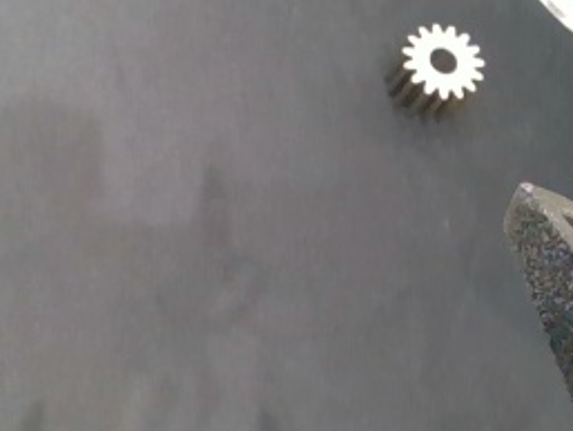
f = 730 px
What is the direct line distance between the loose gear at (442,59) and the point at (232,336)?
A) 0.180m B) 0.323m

A

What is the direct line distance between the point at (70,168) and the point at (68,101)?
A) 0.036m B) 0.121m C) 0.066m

A

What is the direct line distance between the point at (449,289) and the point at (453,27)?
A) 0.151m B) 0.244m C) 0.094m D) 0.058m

A

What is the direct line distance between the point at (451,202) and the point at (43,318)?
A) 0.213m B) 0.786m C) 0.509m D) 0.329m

A

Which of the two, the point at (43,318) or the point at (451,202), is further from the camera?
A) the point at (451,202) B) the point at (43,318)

A

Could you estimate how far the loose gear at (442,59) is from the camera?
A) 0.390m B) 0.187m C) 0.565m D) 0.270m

A

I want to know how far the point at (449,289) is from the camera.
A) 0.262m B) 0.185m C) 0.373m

C

